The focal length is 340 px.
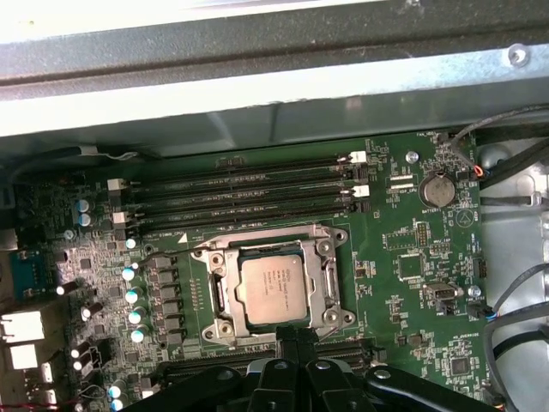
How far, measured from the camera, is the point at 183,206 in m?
0.22

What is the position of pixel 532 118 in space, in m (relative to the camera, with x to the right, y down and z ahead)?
(0.171, -0.061, 0.223)

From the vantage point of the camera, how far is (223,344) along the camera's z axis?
0.743 feet

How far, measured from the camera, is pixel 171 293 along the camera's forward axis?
8.59 inches

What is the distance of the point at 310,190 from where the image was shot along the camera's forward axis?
0.22 metres

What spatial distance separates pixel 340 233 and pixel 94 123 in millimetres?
175

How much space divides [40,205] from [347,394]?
0.726ft

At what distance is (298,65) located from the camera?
0.233 feet

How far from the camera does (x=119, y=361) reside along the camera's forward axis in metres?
0.23

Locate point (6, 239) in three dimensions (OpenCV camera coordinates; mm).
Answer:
(-156, 17, 195)

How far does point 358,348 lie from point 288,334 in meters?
0.10

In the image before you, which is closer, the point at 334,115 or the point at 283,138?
the point at 334,115

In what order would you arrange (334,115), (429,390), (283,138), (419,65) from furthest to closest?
1. (283,138)
2. (334,115)
3. (429,390)
4. (419,65)

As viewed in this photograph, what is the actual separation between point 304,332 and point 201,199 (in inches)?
4.44

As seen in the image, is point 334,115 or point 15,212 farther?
point 15,212

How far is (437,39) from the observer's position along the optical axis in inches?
2.83

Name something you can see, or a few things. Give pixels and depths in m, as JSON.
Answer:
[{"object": "cpu cover", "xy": [273, 244], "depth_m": 0.221}, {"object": "motherboard", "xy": [412, 283], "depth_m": 0.227}]

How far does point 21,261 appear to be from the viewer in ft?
0.70
